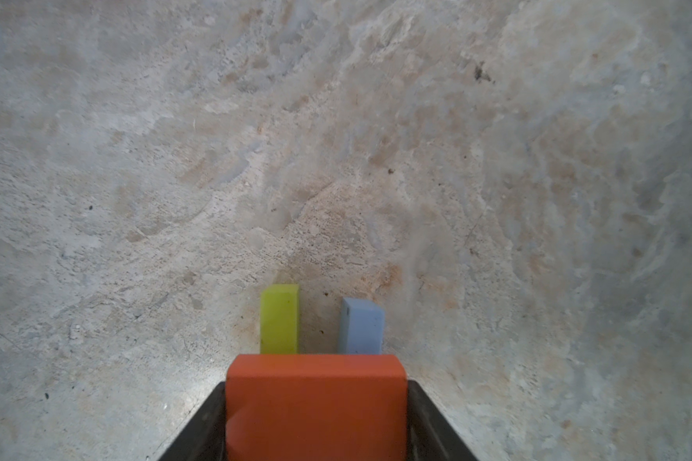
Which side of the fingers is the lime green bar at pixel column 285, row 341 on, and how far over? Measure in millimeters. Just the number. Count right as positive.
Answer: -12
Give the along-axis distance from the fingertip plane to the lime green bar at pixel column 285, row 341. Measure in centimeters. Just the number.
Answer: 1.8
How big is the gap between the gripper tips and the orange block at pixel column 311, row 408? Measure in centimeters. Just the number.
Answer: 1.4
